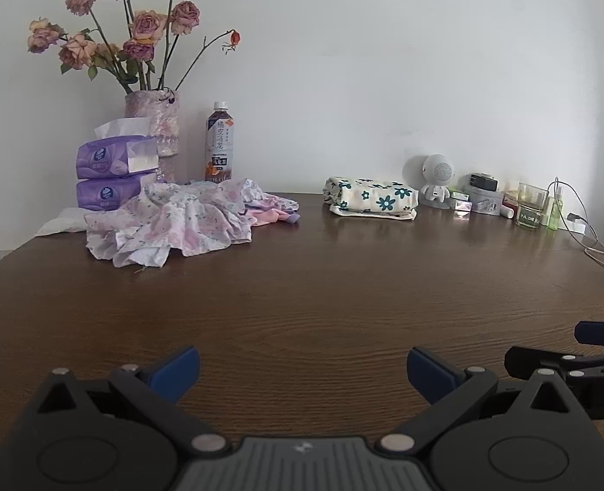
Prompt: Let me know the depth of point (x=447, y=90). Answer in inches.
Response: Approx. 28.7in

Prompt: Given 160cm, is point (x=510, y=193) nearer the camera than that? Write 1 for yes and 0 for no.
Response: 1

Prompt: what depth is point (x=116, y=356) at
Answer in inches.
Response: Approx. 7.4in

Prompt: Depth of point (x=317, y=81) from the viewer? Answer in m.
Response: Approx. 0.703m

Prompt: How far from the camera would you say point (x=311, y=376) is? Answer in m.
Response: Approx. 0.191m

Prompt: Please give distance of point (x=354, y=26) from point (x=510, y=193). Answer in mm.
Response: Approx. 648mm

